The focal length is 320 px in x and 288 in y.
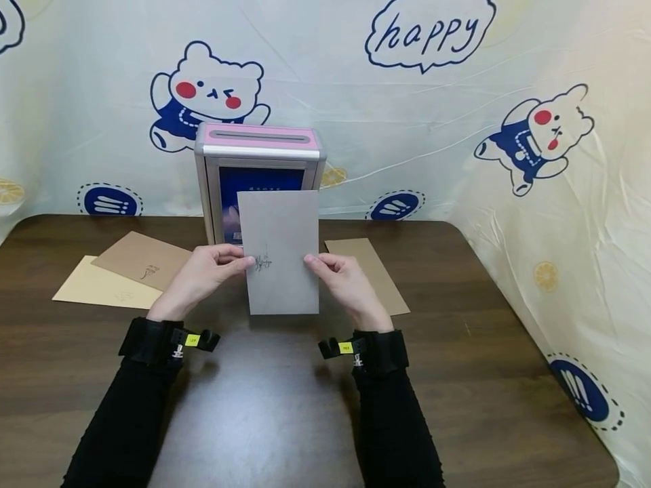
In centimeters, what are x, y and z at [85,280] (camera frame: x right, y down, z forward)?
(-43.6, 7.3, 54.4)

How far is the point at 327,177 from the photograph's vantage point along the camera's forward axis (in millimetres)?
671

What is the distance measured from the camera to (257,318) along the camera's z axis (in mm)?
560

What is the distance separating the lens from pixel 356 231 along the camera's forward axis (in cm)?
80.7

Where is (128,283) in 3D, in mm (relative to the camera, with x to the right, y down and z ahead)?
(-362, 81, 556)

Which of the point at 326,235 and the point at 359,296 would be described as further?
the point at 326,235

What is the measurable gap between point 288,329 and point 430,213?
0.502 metres

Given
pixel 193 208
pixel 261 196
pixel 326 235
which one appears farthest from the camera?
pixel 326 235

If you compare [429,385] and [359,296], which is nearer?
[359,296]

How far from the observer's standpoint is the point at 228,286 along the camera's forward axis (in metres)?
0.573

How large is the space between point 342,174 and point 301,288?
1.019ft

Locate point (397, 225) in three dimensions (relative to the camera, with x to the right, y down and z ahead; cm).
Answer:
(18.8, -5.6, 85.9)

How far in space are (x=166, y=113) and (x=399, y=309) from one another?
57.3cm

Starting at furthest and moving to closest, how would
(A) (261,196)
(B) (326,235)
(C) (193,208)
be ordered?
(B) (326,235) → (C) (193,208) → (A) (261,196)

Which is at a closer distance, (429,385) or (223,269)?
(223,269)

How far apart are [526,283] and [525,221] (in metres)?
0.133

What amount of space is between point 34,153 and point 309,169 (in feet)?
1.646

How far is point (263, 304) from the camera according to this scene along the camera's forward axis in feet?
1.619

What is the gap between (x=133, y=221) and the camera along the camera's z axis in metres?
0.689

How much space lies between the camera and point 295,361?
1.714 feet

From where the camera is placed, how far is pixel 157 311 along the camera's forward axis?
37.4 centimetres

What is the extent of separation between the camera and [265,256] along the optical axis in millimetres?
469

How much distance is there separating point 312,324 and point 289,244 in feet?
0.674
